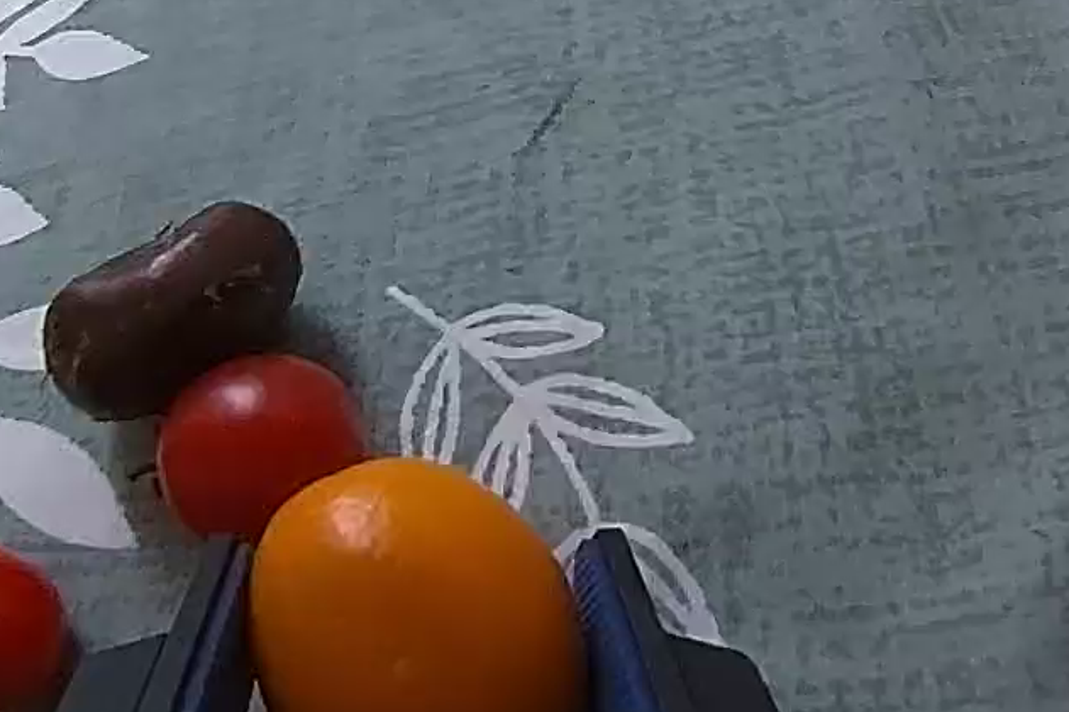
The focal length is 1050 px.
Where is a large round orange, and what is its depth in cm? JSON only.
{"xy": [420, 663], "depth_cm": 10.0}
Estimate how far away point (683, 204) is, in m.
0.157
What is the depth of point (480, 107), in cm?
18.5
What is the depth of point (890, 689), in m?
0.106
